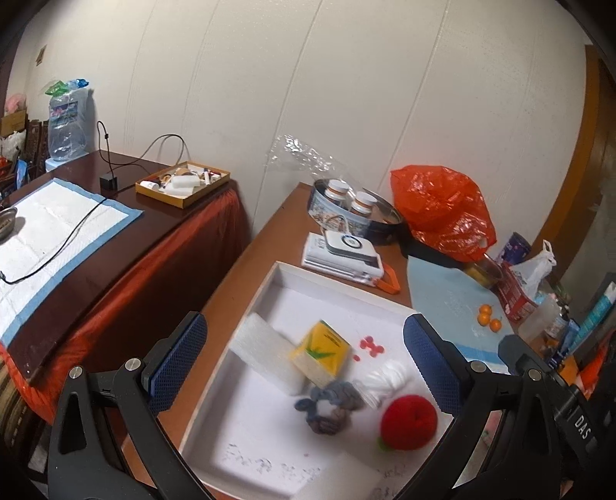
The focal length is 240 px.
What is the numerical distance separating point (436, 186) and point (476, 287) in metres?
0.305

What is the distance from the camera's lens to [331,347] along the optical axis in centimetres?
25.0

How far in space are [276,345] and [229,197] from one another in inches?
25.54

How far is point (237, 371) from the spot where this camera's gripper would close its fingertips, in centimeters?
16.0

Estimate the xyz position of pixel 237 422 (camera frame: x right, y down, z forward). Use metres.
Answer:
(-0.067, 0.170, 0.185)

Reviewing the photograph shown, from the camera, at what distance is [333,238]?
42.2 cm

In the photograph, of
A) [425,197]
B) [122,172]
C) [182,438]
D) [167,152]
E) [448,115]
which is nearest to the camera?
[182,438]

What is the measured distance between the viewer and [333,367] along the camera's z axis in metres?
0.226

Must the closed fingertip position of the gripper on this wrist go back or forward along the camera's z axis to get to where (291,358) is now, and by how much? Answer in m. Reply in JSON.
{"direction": "forward", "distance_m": 0.101}

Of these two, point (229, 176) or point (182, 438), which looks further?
point (229, 176)

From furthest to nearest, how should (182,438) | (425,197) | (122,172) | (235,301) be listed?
(122,172) → (425,197) → (235,301) → (182,438)

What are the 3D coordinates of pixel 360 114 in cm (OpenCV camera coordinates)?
(17.2, -42.7, 63.6)

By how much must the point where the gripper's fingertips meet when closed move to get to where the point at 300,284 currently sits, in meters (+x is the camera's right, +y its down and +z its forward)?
(-0.007, 0.015, 0.231)

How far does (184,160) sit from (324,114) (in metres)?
0.572

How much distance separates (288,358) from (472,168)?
32.26 inches

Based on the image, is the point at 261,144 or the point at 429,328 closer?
the point at 429,328

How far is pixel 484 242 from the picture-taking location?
0.502m

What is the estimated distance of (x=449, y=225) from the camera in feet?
1.780

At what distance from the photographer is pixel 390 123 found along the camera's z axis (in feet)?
2.070

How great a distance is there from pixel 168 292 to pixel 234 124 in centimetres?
59.2

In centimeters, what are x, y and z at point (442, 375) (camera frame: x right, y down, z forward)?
(4.9, 4.5, 6.6)

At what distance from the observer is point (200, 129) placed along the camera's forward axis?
0.741 meters

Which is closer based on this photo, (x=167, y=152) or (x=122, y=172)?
(x=122, y=172)

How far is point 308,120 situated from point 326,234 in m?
0.463

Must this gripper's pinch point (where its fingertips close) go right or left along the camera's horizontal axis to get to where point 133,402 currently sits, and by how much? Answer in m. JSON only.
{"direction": "left", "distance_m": 0.050}

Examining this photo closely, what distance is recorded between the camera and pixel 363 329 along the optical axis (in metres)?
0.339

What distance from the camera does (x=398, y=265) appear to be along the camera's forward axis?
0.534 m
